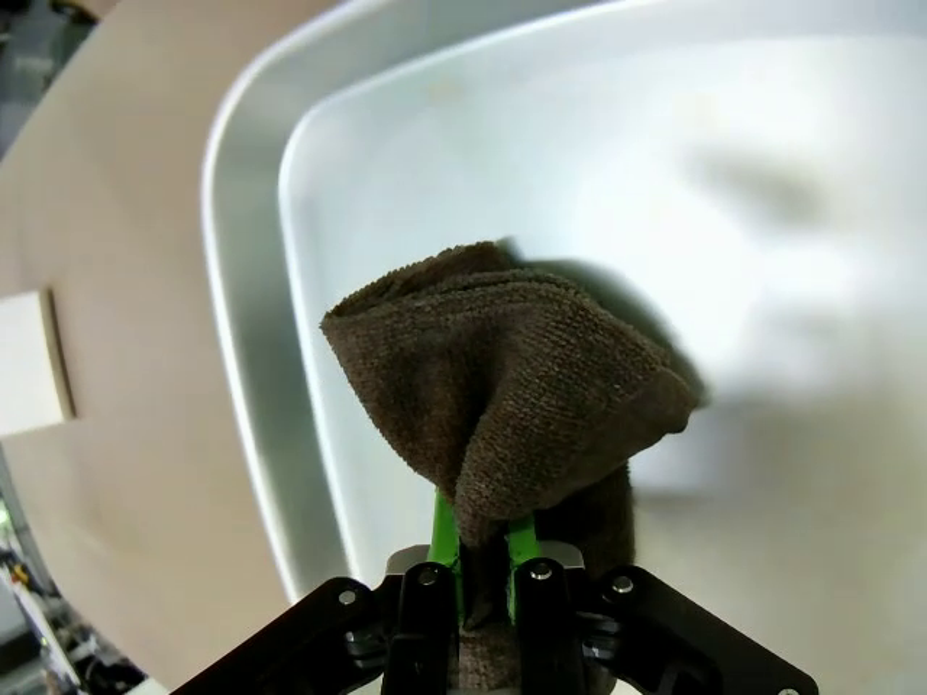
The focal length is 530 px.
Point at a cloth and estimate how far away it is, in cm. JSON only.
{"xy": [510, 390], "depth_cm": 11.4}
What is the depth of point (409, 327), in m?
0.121
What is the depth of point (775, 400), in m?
0.120
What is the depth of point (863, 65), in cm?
8.9
